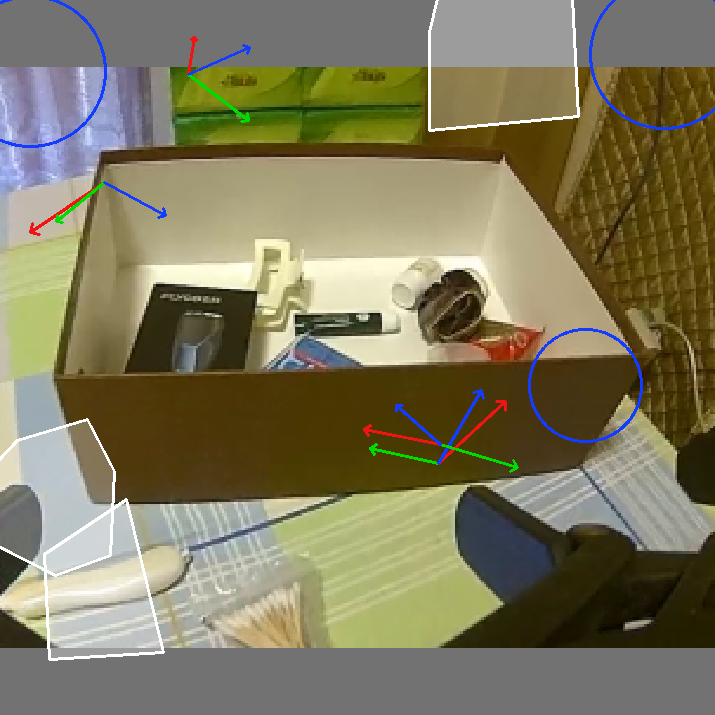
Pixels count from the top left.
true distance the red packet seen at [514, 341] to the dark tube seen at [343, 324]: 0.135 metres
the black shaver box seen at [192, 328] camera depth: 0.438 metres
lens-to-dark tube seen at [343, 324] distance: 0.515 metres
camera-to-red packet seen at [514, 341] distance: 0.490 metres
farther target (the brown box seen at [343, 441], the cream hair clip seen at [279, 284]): the cream hair clip
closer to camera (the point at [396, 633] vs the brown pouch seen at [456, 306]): the point at [396, 633]
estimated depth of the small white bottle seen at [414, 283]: 0.538 metres
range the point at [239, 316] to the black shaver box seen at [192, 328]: 0.036 metres
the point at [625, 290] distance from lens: 0.937 metres
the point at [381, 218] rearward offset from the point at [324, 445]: 0.189 metres
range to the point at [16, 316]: 0.486 metres
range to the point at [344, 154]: 0.509 metres
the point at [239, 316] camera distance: 0.457 metres
